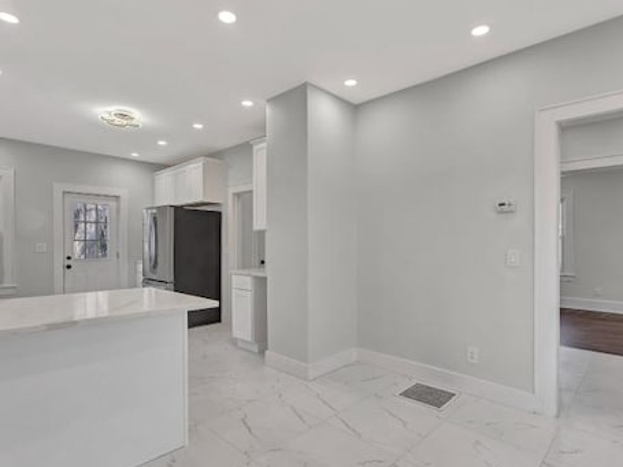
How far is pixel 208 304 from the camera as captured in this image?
2.06 metres

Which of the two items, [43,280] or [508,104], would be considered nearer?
[508,104]

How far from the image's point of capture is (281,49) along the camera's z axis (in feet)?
9.16

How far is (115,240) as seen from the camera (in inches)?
237

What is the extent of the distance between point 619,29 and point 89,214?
650 cm

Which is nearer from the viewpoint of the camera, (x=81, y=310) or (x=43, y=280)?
(x=81, y=310)

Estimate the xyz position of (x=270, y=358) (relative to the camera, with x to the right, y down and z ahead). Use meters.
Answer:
(-0.40, 1.23, 3.55)

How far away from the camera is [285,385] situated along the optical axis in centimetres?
309

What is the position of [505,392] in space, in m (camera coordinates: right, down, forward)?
(1.47, 1.20, 2.69)

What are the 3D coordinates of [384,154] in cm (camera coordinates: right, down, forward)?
(70, -75, 354)

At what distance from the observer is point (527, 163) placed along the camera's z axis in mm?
2664

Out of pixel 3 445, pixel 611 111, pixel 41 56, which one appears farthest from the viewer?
pixel 41 56

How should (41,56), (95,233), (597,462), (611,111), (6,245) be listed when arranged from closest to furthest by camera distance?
1. (597,462)
2. (611,111)
3. (41,56)
4. (6,245)
5. (95,233)

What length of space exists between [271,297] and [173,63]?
218 cm

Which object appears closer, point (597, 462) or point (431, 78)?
point (597, 462)

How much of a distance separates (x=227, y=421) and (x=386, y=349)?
65.0 inches

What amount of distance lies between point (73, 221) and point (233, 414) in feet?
14.9

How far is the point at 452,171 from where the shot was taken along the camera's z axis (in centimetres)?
307

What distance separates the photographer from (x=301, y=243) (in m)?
3.31

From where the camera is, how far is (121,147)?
545cm

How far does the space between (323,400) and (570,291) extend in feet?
20.1

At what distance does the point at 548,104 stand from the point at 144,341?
3039 millimetres

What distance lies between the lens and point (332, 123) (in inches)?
139
